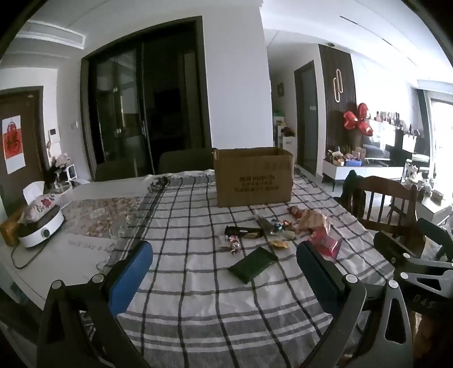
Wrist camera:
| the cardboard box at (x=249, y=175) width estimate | 8.8 inches. |
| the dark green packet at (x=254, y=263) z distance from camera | 11.8 inches. |
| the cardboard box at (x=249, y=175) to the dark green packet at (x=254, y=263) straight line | 10.1 inches. |
